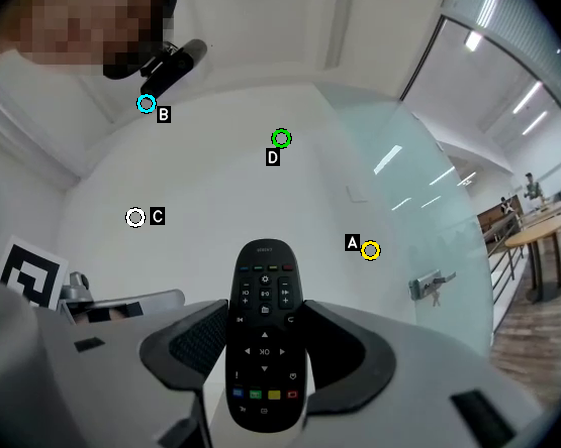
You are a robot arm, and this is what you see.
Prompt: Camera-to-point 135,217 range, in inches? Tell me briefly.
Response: From the lens, point 135,217 is about 22.6 in away.

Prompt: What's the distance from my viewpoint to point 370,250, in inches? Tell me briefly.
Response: The distance between the lens and point 370,250 is 23.2 in.

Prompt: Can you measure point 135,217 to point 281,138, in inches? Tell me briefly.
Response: As the crow flies, point 135,217 to point 281,138 is 34.0 in.

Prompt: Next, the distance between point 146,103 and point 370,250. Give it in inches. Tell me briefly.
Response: As the crow flies, point 146,103 to point 370,250 is 86.2 in.

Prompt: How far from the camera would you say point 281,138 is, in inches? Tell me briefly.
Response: From the lens, point 281,138 is about 29.8 in away.

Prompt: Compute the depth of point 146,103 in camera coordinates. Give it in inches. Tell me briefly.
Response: The distance from the camera to point 146,103 is 37.4 in.

